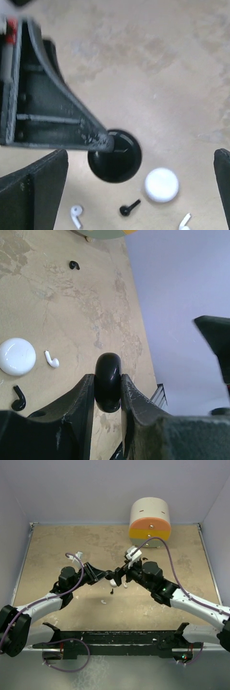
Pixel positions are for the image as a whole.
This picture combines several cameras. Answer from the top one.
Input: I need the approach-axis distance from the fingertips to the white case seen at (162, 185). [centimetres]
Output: 7.3
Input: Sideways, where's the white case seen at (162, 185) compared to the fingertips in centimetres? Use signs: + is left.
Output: -2.8
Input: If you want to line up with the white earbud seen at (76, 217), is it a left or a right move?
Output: left
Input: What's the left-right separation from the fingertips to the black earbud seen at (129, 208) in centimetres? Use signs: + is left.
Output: 1.7
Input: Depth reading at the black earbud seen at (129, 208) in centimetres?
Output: 34.5
